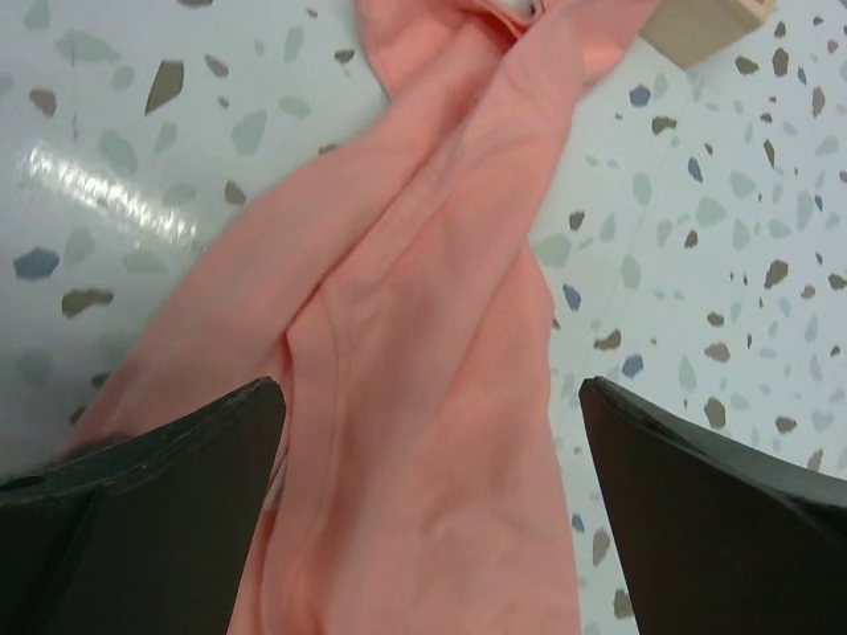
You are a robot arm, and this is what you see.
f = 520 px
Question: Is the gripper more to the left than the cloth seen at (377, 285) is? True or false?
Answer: False.

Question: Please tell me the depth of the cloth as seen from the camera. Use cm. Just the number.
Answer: 24

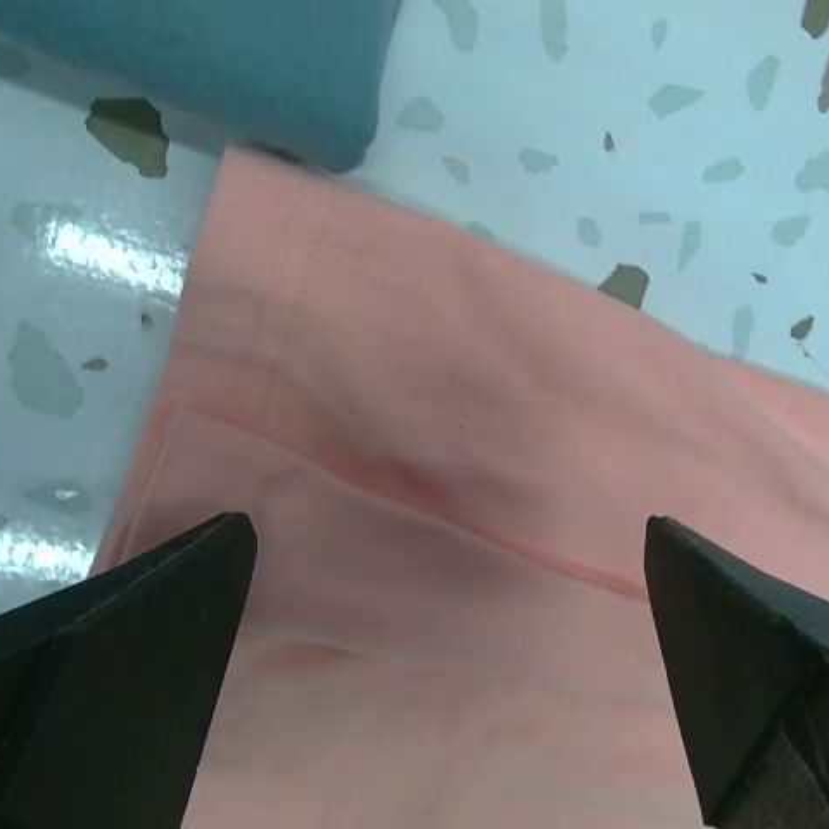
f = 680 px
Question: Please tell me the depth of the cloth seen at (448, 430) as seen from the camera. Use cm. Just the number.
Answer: 17

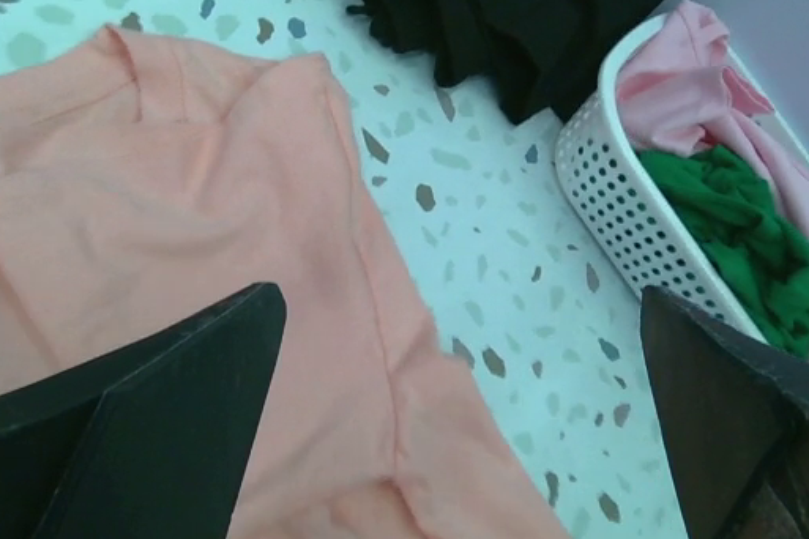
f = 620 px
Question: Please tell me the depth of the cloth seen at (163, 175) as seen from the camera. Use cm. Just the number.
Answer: 30

